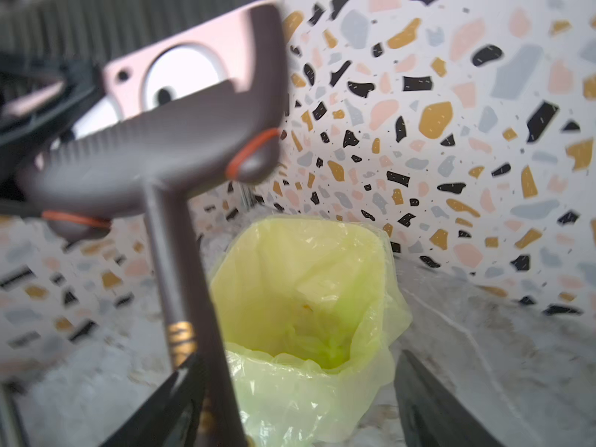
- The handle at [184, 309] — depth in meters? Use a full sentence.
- Along the camera's viewing axis, the handle at [184, 309] is 0.098 m out.
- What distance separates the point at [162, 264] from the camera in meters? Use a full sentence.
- The point at [162, 264] is at a depth of 0.101 m.
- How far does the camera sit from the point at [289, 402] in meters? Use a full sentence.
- The point at [289, 402] is at a depth of 0.228 m.
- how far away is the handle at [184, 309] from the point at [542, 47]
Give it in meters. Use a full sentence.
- The vector from the point at [542, 47] to the handle at [184, 309] has a length of 0.522 m.
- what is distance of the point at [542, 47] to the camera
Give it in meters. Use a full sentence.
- The point at [542, 47] sits 0.342 m from the camera.
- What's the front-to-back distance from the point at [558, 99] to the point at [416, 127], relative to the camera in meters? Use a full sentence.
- The front-to-back separation from the point at [558, 99] back to the point at [416, 127] is 0.136 m.
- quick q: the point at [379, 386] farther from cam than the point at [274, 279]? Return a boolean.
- false
